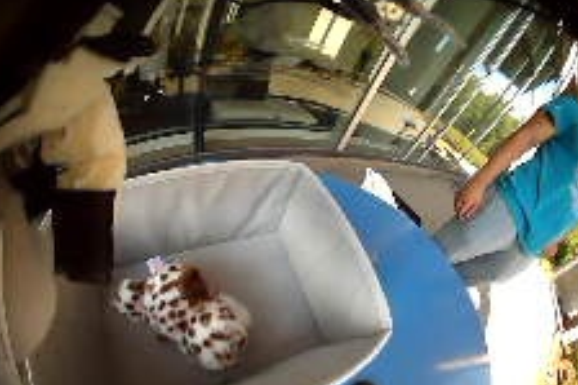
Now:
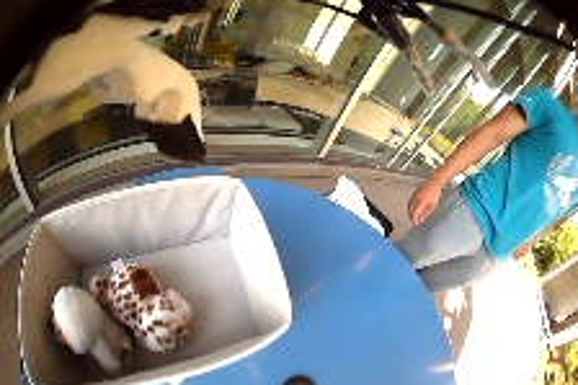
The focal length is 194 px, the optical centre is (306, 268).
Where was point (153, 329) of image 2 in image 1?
[211, 343]
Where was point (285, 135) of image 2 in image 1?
[303, 129]
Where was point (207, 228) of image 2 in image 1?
[258, 221]
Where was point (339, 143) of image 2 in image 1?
[356, 136]
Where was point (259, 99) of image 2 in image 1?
[273, 94]
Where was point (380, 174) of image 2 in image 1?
[396, 166]
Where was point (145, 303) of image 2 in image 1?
[198, 311]
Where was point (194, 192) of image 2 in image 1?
[253, 176]
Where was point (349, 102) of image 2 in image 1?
[365, 96]
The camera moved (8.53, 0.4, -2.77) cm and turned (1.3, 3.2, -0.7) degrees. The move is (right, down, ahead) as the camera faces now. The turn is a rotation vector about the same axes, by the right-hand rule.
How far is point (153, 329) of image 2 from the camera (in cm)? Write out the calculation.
In image 1: (211, 343)
Lens distortion: too large to triangulate
Estimated depth ≈ 20.7 cm
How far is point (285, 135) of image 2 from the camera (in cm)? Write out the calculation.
In image 1: (303, 129)
Lens distortion: too large to triangulate
Estimated depth ≈ 156.2 cm
